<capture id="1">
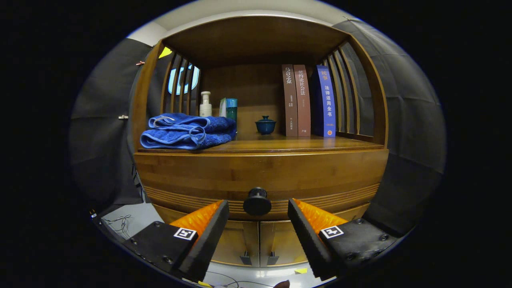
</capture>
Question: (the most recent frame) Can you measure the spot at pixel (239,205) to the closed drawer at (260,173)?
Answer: approximately 7.0 cm

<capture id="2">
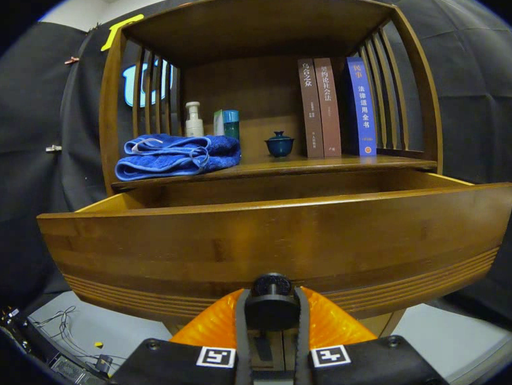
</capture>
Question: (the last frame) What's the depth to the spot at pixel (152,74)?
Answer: approximately 40.2 cm

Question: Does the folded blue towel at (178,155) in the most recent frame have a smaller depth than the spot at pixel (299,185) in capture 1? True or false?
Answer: false

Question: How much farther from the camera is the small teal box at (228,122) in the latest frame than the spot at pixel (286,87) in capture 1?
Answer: 15.5 cm

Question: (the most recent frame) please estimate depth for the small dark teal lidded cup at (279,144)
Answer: approximately 48.9 cm

